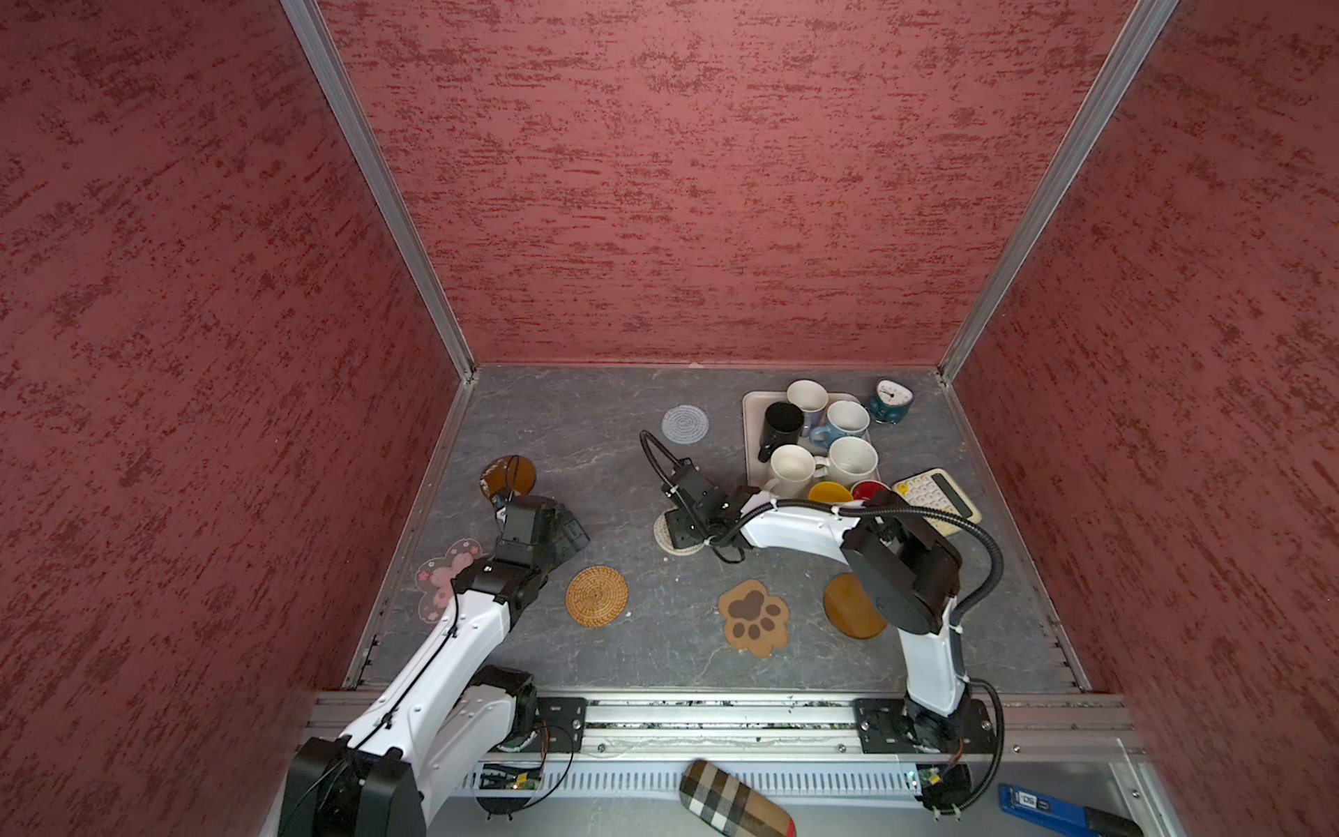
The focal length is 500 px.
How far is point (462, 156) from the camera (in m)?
0.88
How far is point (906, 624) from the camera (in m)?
0.53
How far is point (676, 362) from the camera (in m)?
1.27
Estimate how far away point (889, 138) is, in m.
0.85
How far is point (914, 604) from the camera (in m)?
0.50
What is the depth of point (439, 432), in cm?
118.2
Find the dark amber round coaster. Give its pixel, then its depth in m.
(499, 473), 1.057 m
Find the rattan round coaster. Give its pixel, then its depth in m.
(595, 596), 0.886 m
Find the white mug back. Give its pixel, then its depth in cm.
(807, 393), 109.6 cm
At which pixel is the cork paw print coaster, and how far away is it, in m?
(755, 619), 0.859 m
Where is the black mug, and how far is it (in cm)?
(785, 423), 105.0 cm
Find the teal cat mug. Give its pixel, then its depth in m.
(891, 400), 1.120 m
